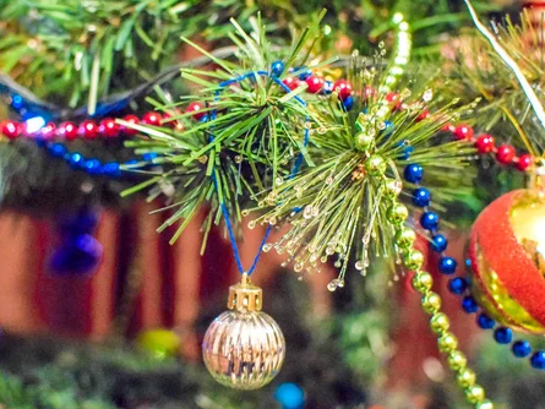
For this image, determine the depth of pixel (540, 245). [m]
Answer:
0.34
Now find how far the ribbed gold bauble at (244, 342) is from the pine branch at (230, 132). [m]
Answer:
0.09
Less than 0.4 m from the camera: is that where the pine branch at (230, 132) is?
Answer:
Yep.
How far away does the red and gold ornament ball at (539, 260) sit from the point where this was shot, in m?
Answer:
0.34
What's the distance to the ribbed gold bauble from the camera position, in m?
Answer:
0.35
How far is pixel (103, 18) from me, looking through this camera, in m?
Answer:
0.42
